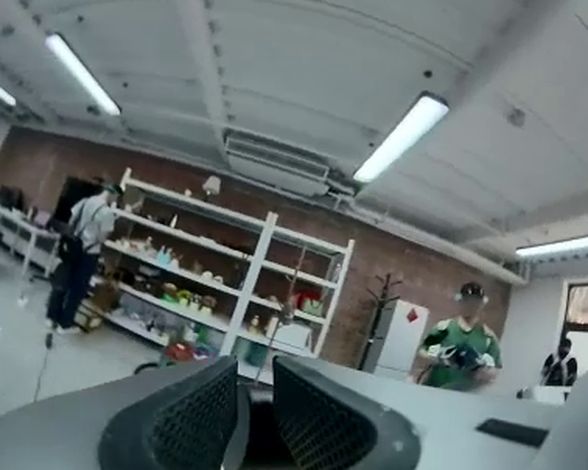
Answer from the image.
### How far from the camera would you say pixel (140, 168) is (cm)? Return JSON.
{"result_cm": 310.6}

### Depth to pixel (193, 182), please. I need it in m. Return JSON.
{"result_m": 3.212}

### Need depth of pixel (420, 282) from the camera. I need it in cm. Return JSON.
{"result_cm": 346.2}

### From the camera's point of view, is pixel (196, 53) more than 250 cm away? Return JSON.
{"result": false}

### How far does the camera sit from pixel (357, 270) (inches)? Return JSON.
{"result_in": 131.2}

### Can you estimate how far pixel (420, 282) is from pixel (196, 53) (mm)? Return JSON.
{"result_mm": 3985}

